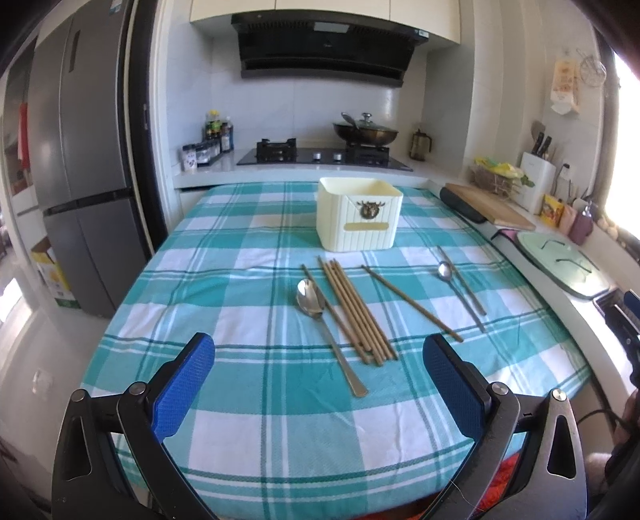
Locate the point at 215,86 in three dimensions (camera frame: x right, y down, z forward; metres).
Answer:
(-0.576, -1.008, 1.039)

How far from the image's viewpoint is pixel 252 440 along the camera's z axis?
202 millimetres

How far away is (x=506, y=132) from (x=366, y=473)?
1.319 meters

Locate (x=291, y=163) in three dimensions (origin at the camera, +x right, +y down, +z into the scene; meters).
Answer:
(-0.106, -0.403, 0.922)

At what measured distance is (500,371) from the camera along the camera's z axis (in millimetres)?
264

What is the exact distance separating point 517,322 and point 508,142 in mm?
952

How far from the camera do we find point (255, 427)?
0.706 feet

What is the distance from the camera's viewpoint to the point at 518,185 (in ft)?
2.523

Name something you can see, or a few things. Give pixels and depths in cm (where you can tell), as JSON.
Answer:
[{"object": "cream utensil box", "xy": [359, 213], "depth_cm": 46.4}, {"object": "single chopstick", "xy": [412, 302], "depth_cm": 38.7}, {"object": "spoon", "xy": [309, 298], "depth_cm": 36.8}, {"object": "grey fridge", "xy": [80, 180]}, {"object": "teal checked tablecloth", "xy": [239, 280], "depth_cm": 41.8}]

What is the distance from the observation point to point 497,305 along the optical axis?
386mm

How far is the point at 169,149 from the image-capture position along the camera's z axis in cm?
74.6

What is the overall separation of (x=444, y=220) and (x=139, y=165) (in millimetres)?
1077

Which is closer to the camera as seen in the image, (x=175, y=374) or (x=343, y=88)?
(x=175, y=374)

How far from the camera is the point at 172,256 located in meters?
0.468

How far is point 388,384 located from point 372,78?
1.401 metres

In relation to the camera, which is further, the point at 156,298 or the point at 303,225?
the point at 303,225

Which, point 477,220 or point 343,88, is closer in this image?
point 477,220

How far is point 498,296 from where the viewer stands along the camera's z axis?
40.5cm
